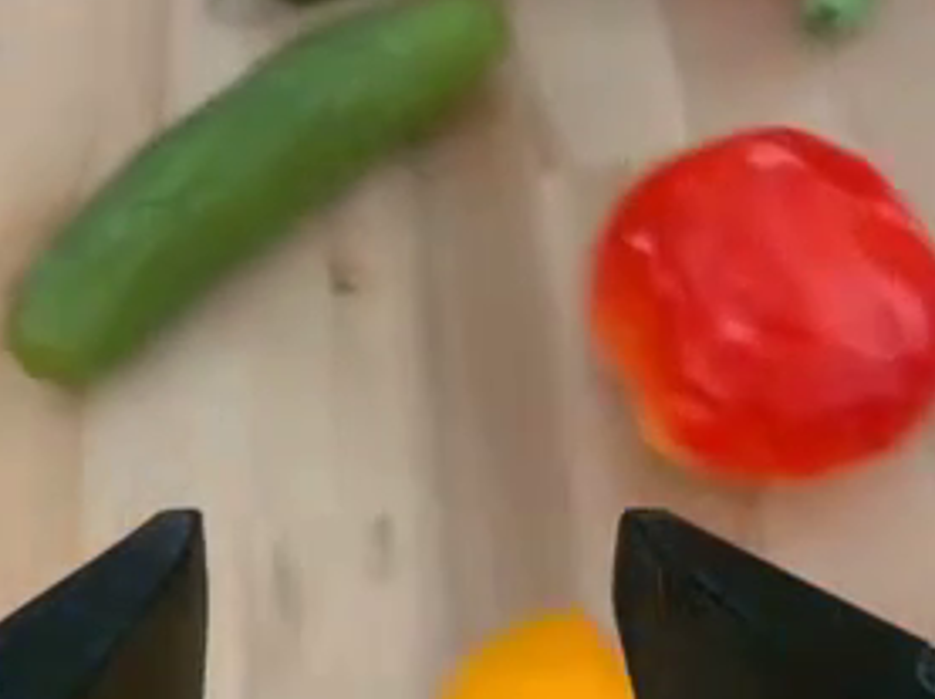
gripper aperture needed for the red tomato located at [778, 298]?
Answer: About 7.0 cm
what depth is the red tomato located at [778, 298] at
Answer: About 22.4 cm
